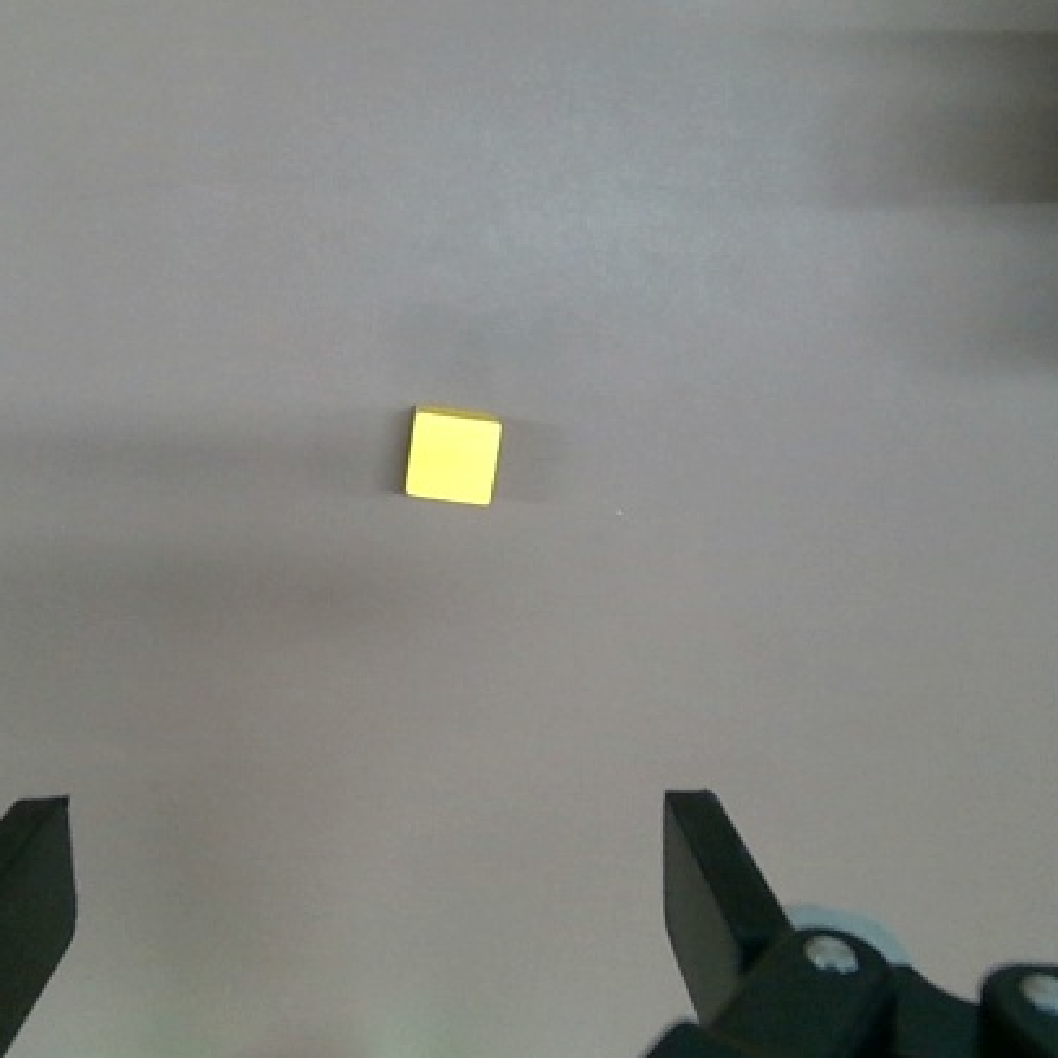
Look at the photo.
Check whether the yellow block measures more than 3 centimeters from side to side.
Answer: Yes
